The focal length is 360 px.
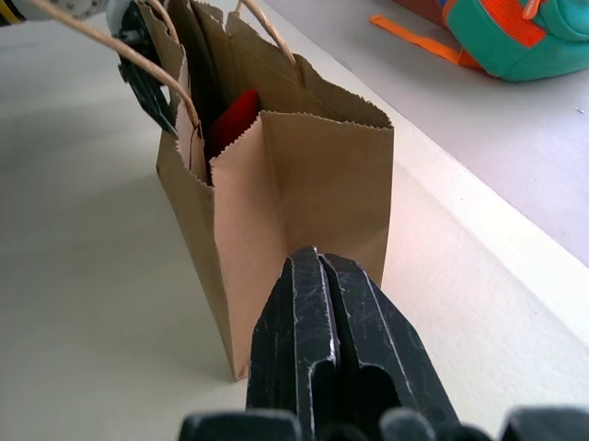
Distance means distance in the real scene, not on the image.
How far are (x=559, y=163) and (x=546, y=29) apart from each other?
0.141 m

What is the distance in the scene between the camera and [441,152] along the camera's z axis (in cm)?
31.7

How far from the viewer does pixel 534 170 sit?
303 millimetres

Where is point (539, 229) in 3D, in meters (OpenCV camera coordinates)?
(0.182, 0.006, 0.263)

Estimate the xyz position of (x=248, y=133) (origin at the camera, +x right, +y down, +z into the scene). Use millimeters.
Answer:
(-16, -33, 138)

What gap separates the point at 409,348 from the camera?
6.2cm

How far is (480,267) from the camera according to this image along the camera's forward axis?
0.793ft

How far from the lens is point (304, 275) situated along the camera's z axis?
0.075 metres

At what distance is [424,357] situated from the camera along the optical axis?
61 mm

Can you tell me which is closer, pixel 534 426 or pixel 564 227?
pixel 534 426

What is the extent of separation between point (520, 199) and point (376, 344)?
0.913ft

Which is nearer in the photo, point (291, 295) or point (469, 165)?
point (291, 295)

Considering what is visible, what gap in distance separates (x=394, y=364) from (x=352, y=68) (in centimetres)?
40.6

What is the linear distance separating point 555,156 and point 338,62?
0.793ft

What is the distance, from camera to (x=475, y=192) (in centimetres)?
28.6

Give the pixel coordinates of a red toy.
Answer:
(234, 118)

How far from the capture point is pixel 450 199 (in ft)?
0.925

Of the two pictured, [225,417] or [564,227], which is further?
[564,227]
